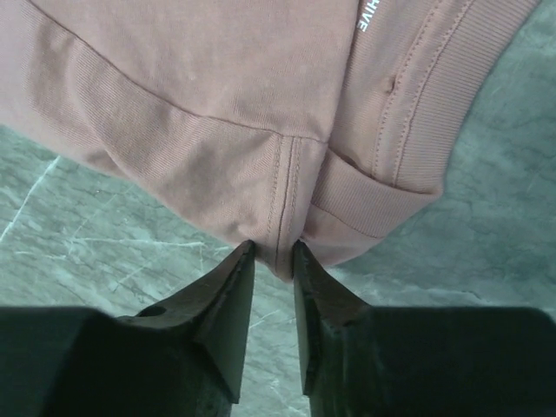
How much farther from the camera is pixel x=247, y=353 than pixel x=263, y=221, in millimetres? Along the optical axis, pixel x=247, y=353 is offset behind pixel x=263, y=221 by 72 millimeters.
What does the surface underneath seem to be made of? It looks like green marble or a marble-patterned material.
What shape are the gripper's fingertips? Narrow and tapered
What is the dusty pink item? A folded garment
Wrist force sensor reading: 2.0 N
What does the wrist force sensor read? 2.0 N
